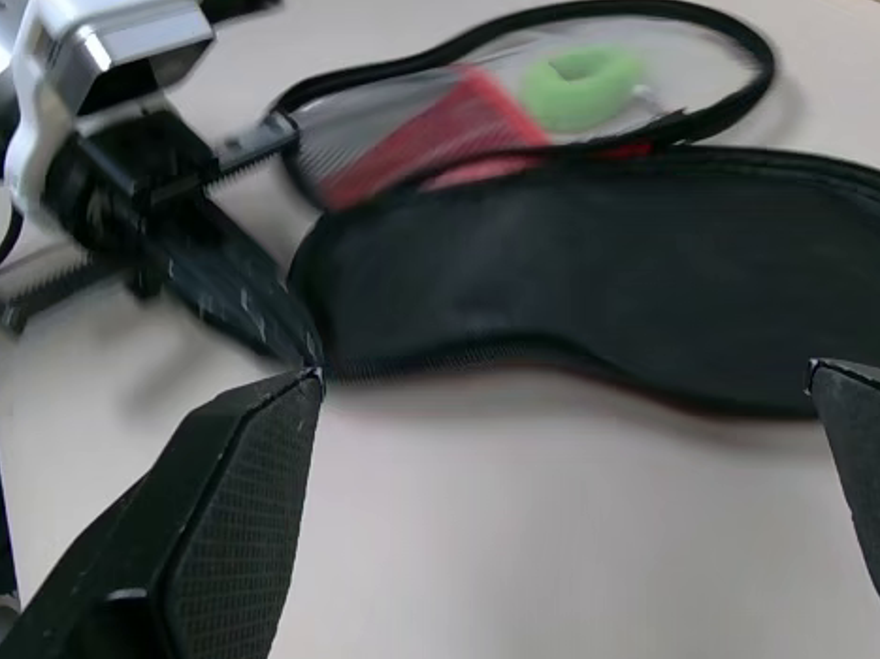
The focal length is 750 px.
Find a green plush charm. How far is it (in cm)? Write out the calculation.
Position in the image: (581, 89)
Opposite edges: (528, 109), (641, 67)
Span in the image = √((641 - 528)² + (109 - 67)²) = 121 px
Real span ≈ 6.8 cm
Depth = focal length × real span / span in the image = 750 × 6.8 / 121 = 42.1 cm
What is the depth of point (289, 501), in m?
0.09
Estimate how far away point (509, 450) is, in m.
0.25
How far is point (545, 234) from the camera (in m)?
0.31
